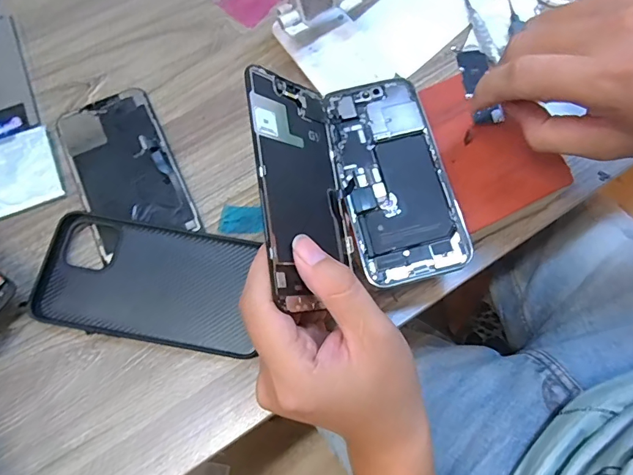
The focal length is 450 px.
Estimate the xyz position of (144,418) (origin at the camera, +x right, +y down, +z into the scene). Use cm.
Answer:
(-11.2, 11.9, 30.3)

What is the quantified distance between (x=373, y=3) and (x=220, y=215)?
0.793ft

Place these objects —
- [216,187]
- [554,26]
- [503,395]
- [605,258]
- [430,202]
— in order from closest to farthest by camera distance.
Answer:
[554,26] < [430,202] < [216,187] < [503,395] < [605,258]

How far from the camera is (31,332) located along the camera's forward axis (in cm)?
32.8

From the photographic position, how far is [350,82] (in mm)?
382

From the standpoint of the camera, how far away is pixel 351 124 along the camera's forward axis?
0.313m

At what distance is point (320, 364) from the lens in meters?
0.228

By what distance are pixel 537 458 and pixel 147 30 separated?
51.1 cm

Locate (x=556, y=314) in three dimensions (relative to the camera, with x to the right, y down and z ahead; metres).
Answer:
(0.261, 0.084, 0.466)

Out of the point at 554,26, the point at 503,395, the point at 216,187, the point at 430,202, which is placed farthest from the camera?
the point at 503,395

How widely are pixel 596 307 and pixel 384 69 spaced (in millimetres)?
324

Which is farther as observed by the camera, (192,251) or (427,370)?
(427,370)

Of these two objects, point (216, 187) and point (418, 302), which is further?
point (216, 187)

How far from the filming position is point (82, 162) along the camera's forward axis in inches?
14.54

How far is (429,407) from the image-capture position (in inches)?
16.56

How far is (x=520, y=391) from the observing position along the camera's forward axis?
0.416 metres

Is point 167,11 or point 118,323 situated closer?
point 118,323

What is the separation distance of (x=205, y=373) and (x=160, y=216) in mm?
122

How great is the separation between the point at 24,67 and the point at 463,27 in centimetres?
38.6

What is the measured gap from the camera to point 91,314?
1.055 feet

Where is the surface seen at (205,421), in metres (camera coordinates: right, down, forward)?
(-0.072, 0.121, 0.299)

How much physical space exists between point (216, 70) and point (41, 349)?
25.5 centimetres

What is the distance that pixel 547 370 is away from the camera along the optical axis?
42.2 centimetres
